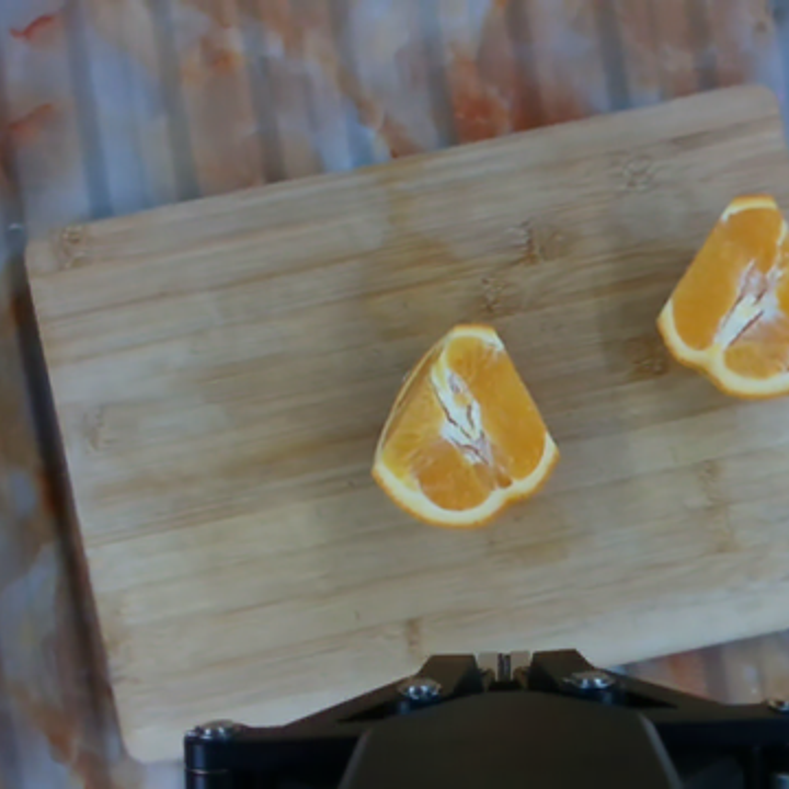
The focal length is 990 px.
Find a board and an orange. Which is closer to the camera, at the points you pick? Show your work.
Board: at (246, 307), depth ≈ 43.5 cm
Orange: at (465, 452), depth ≈ 39.4 cm
Comparison: 39.4 < 43.5
Answer: orange
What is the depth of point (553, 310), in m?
0.433
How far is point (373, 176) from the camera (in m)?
0.437
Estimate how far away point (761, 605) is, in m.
0.430
